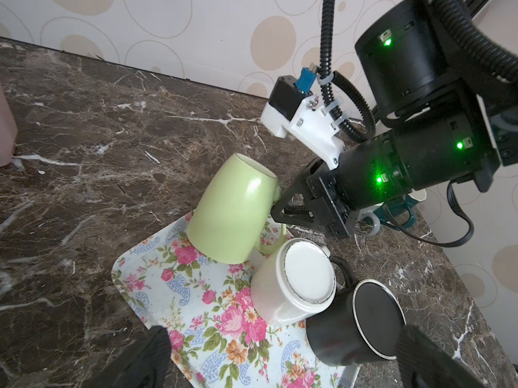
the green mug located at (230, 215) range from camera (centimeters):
25.1
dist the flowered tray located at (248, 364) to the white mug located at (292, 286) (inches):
4.1
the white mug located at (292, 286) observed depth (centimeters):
24.7
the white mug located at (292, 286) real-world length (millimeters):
106
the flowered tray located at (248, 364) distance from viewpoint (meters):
0.266
